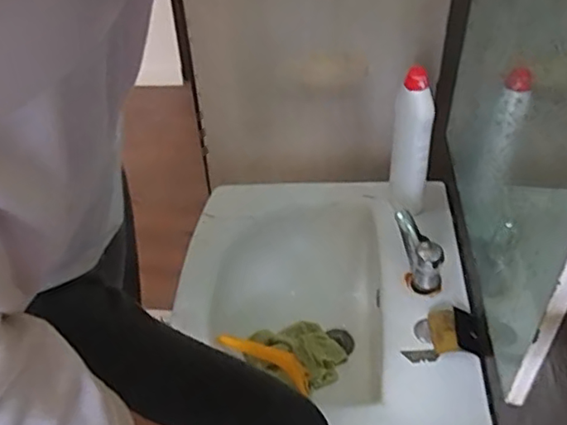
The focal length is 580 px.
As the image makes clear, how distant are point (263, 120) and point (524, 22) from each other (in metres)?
0.649

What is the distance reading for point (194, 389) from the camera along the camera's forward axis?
458mm

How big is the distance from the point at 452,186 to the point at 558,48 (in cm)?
50.7

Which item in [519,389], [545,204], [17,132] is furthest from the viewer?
[545,204]

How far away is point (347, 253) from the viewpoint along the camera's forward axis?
3.252 ft

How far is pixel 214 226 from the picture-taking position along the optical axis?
1028mm

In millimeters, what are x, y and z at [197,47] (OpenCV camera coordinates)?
(-166, -319, 1126)

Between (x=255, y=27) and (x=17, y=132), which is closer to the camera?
(x=17, y=132)

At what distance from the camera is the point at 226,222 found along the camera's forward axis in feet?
3.378

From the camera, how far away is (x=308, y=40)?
107.5 centimetres

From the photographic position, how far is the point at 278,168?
3.959 ft

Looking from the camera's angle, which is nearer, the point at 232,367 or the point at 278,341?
the point at 232,367

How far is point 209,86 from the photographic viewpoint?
45.62 inches

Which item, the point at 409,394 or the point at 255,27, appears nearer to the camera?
the point at 409,394

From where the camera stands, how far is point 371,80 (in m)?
1.071

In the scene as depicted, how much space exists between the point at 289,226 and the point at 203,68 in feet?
1.219

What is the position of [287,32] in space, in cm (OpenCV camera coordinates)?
(0.8, -33.3, 107.9)

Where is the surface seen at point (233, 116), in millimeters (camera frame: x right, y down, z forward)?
(-102, -193, 1176)

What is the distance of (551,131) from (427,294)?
1.033 feet

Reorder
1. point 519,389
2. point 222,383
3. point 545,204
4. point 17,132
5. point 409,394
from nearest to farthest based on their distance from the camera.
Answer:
1. point 17,132
2. point 222,383
3. point 519,389
4. point 409,394
5. point 545,204

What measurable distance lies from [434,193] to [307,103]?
30.6 centimetres

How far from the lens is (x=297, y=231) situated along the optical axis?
1.016m

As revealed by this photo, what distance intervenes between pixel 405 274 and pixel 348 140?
370mm
